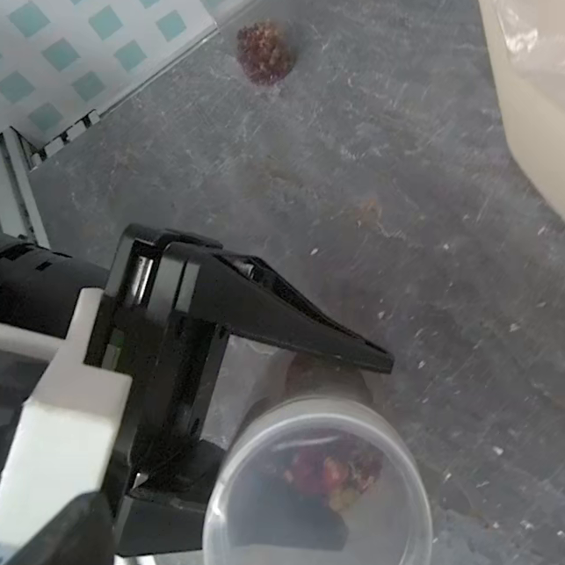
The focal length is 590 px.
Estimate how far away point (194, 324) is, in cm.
21.6
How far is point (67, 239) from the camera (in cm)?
56.5
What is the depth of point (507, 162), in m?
0.472
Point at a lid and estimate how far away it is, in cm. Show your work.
Location: (319, 521)
Edges: (206, 513), (430, 547)
Apparent size = √((430 − 206)² + (547 − 513)²) = 227 px
Actual size ≈ 5.3 cm
Depth = focal length × actual size ÷ apparent size = 590 × 5.3 ÷ 227 = 13.8 cm
